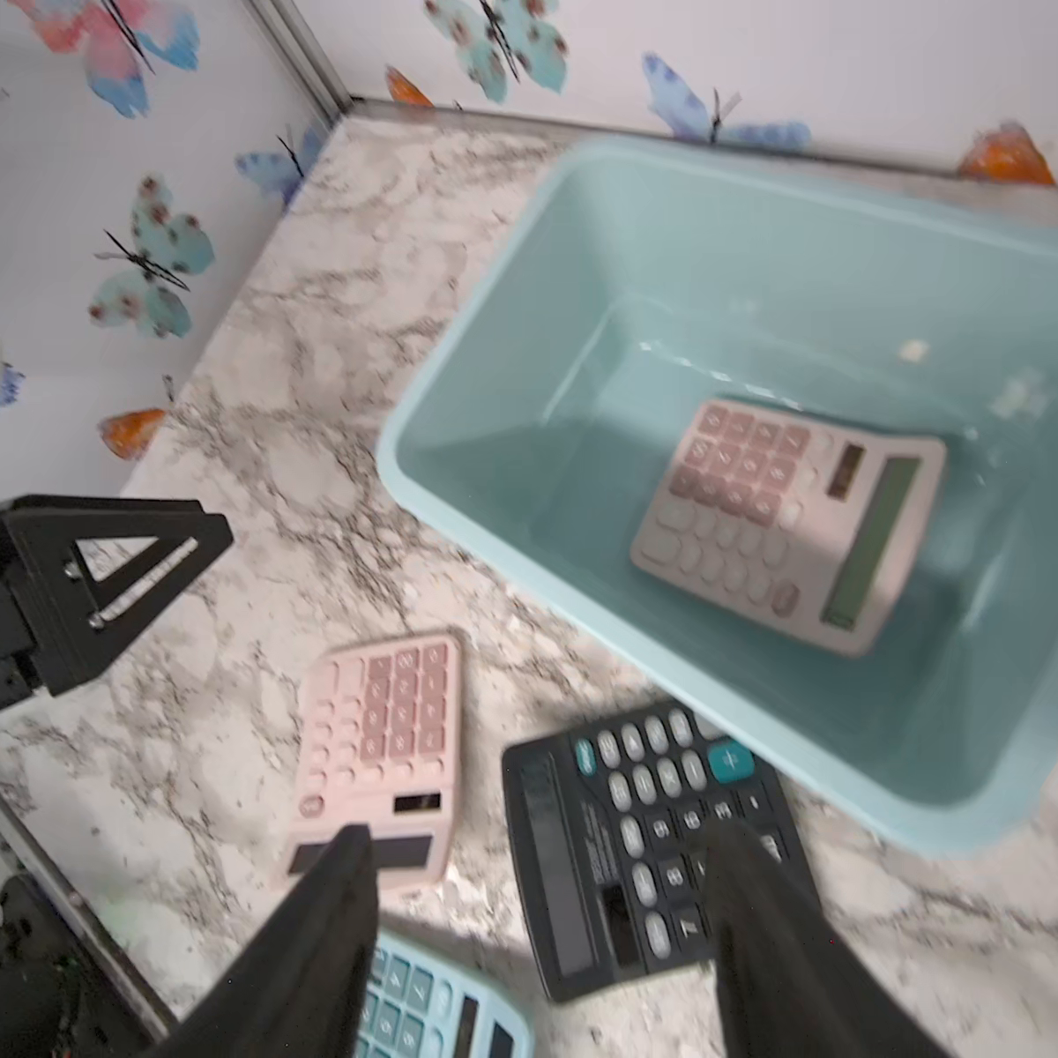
Width-wise, the pink calculator comes in at 14.3 centimetres.
